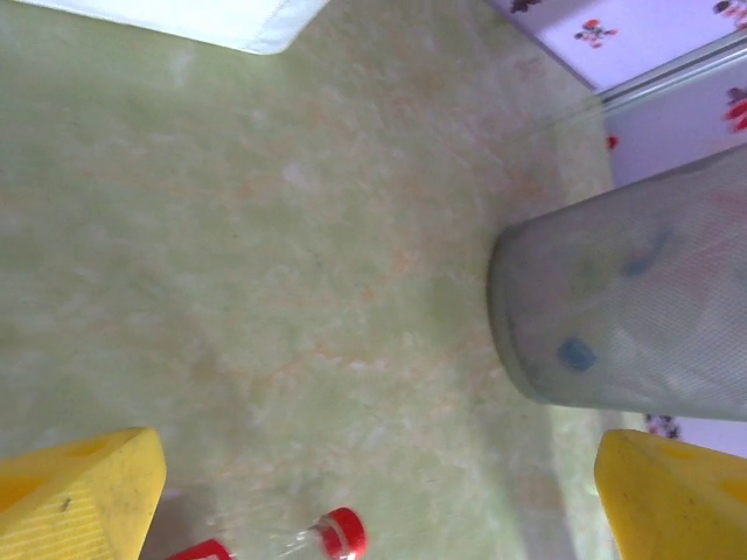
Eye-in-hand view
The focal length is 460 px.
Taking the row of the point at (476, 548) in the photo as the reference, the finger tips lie above it.
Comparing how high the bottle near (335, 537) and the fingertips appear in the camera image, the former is lower.
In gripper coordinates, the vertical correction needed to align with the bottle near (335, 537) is 19 centimeters down.
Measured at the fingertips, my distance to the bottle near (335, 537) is 21 centimeters.
